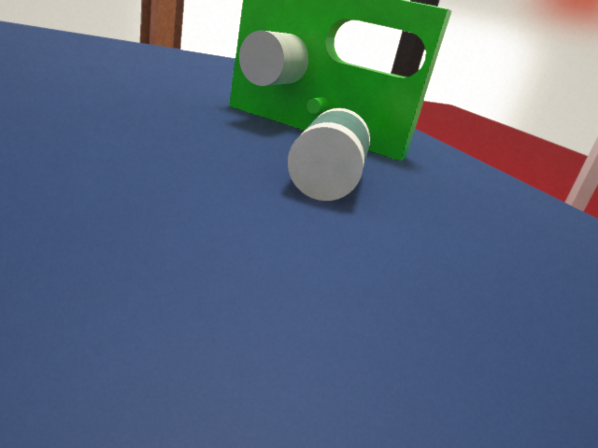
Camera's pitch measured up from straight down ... 65°
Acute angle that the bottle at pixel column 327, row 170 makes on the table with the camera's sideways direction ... 78°
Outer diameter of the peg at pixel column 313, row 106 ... 1.4 cm
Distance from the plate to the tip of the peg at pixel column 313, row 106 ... 2.1 cm
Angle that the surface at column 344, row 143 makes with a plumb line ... 0°
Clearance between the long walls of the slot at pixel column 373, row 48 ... 3.9 cm
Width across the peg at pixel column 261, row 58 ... 4.8 cm
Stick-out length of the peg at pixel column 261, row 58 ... 5.2 cm
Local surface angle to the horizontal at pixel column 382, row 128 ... 90°
